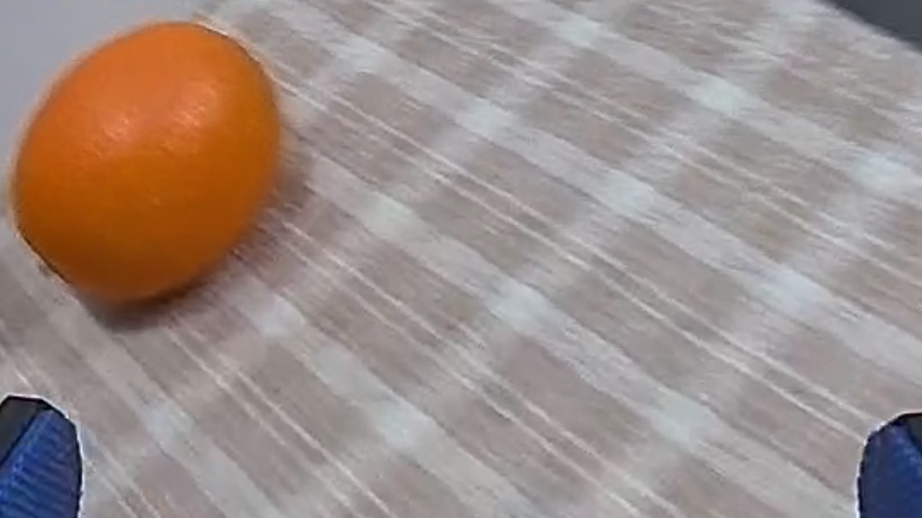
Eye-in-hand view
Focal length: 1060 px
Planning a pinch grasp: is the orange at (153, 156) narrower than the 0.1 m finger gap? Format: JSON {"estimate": true}
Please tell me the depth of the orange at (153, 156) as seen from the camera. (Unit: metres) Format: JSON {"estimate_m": 0.241}
